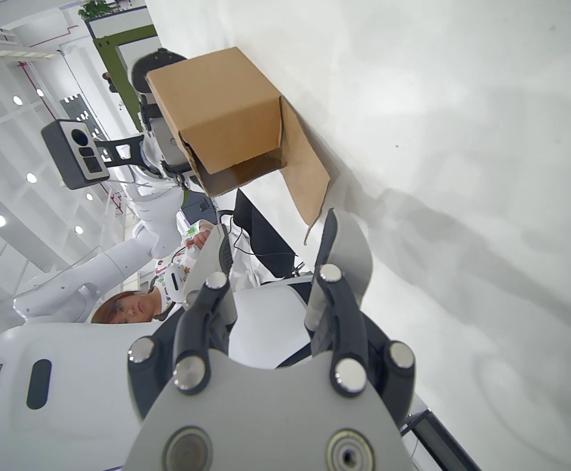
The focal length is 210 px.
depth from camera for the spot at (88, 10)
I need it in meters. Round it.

3.45 m.

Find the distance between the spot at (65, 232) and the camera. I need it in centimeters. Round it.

438 cm.

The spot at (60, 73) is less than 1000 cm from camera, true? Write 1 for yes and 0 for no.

1

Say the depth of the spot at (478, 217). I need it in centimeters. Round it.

8 cm.

